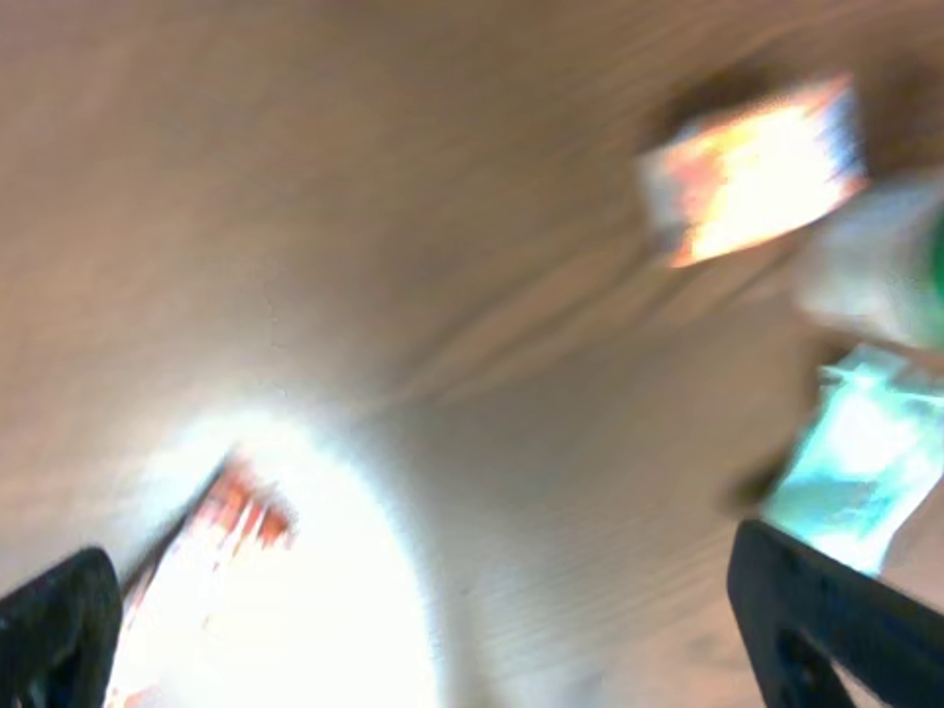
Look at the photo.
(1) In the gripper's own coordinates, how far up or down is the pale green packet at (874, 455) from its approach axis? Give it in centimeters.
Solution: Down 10.4 centimeters.
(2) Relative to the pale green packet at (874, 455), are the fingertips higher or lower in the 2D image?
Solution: Lower.
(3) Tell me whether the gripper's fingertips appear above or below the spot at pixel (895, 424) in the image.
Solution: Below.
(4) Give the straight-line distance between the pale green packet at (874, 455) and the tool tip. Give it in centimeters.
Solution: 31.5 centimeters.
